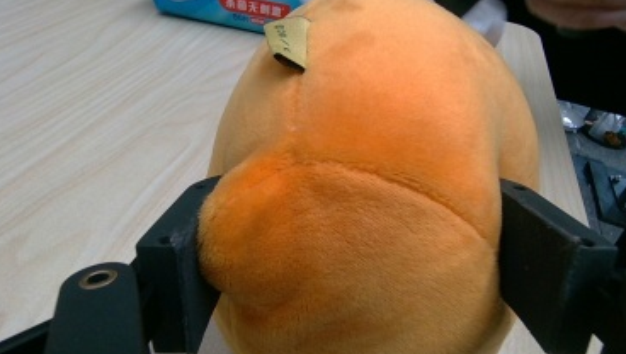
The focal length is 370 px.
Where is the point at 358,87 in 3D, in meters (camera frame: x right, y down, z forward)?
(0.008, -0.016, 0.065)

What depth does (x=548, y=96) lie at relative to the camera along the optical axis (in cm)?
30.3

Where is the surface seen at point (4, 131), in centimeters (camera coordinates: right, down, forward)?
(-17.1, -2.5, 20.6)

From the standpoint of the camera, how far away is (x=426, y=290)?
0.065 m

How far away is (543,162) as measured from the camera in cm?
23.8

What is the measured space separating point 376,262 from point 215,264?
0.098 feet

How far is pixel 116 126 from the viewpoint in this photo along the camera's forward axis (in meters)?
0.218

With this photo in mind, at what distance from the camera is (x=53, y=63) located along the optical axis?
0.258 metres

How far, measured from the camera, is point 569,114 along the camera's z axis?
4.932 feet

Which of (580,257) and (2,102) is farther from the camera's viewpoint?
(2,102)

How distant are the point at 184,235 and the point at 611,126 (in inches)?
72.28

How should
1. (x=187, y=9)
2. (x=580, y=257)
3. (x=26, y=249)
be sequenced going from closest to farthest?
(x=580, y=257) < (x=26, y=249) < (x=187, y=9)

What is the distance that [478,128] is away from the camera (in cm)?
6.9

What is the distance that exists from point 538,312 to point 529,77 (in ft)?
1.046

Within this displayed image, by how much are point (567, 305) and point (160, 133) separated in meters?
0.209

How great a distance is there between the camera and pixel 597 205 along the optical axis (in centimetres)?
117.3

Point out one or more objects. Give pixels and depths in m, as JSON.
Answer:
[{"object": "plush toy", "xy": [361, 201], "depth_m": 0.062}, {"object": "small tan tag", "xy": [291, 39], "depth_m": 0.073}]

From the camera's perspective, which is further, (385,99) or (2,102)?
(2,102)
